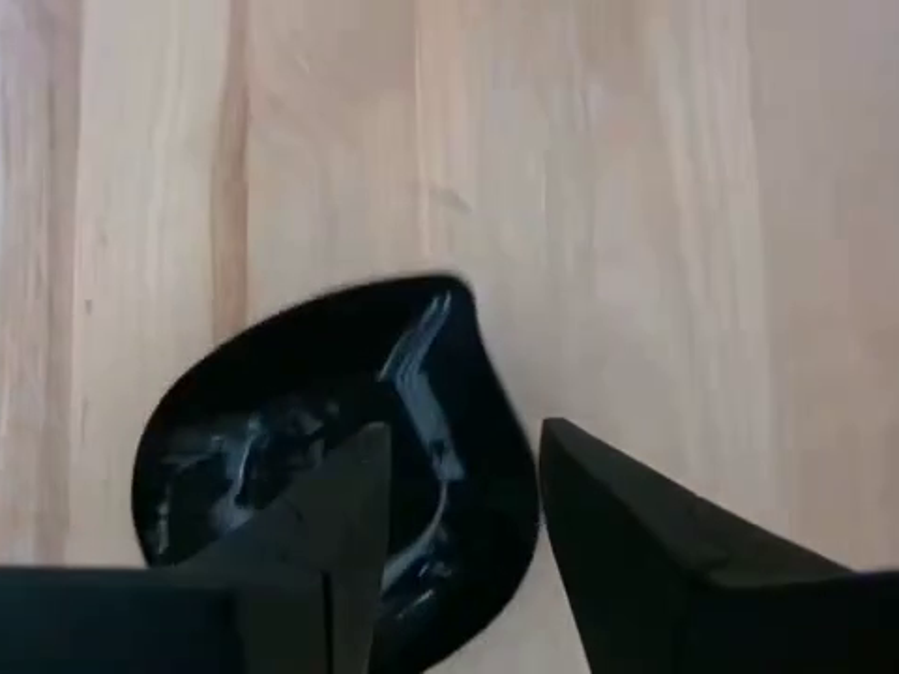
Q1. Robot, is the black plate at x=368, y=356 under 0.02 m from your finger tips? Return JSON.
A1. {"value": false}

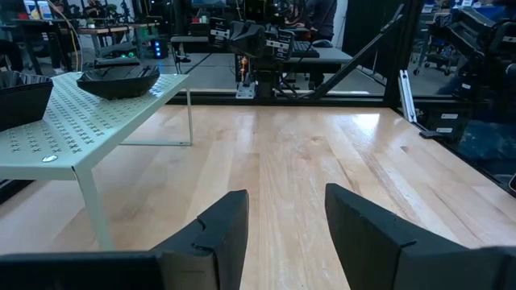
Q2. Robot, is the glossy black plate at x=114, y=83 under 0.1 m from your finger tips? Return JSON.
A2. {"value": false}

